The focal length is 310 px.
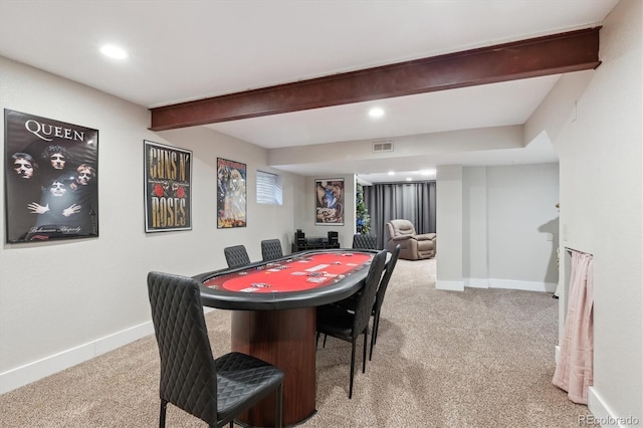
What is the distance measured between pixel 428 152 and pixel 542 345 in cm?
262

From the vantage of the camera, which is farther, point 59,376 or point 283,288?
point 59,376

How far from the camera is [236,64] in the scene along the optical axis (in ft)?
7.93

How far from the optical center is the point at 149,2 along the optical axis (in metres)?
1.70

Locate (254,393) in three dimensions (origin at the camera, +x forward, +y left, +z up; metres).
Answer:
(1.45, 0.31, -0.83)

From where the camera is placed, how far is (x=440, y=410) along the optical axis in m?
2.06

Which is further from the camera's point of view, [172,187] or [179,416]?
[172,187]

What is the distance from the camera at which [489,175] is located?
5430mm

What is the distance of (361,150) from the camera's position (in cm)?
482

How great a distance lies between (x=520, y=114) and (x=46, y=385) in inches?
203

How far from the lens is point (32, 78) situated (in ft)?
8.08

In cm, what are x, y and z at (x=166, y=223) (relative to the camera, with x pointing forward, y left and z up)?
(358, 177, -11)

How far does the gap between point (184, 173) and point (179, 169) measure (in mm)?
78

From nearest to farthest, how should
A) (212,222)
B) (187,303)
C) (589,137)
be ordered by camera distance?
(187,303)
(589,137)
(212,222)

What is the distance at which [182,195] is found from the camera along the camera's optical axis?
378 cm

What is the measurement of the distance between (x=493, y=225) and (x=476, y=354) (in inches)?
125

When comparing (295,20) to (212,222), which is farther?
(212,222)

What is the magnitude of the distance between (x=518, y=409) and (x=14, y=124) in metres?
4.11

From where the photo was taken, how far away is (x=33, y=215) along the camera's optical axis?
245 cm

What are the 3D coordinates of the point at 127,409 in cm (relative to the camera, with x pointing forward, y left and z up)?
(207, 128, -129)

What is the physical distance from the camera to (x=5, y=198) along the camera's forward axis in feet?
7.54

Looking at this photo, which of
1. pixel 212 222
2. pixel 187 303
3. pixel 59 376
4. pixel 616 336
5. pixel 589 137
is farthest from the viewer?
pixel 212 222

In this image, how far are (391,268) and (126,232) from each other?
2664 mm
